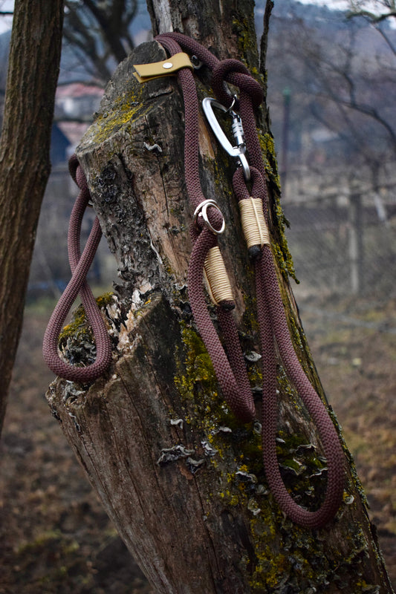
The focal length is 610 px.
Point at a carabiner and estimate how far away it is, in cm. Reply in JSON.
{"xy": [222, 136], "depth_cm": 71.5}
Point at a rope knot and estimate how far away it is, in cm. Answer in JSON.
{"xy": [237, 79], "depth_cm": 71.2}
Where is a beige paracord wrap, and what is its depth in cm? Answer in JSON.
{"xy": [217, 277], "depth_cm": 66.7}
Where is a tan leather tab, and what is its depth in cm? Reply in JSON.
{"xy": [162, 67], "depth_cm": 70.5}
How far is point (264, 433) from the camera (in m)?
0.672
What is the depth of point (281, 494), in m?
0.662
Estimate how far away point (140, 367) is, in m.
0.675
